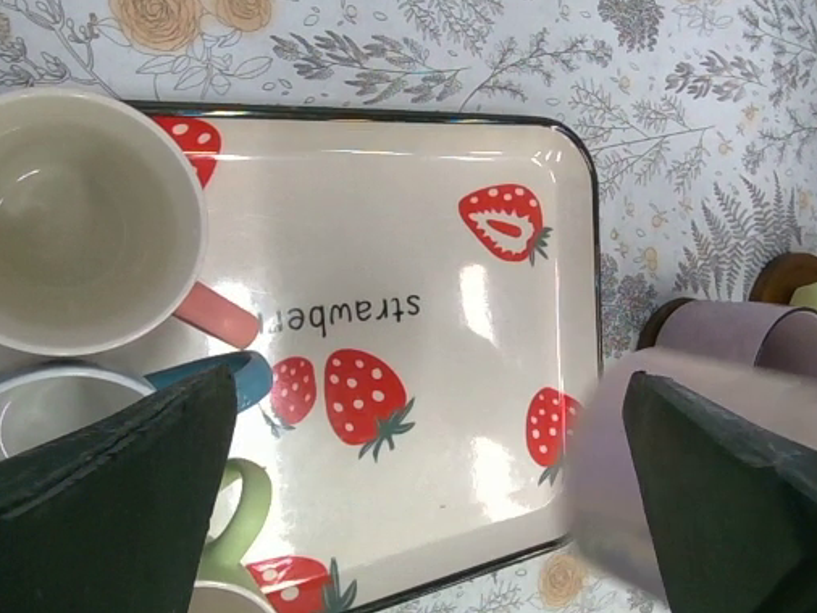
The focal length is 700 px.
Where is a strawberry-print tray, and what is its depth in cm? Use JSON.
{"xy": [406, 247], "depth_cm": 38.5}
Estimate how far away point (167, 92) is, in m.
0.32
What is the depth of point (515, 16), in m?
0.42
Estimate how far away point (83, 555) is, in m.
0.09
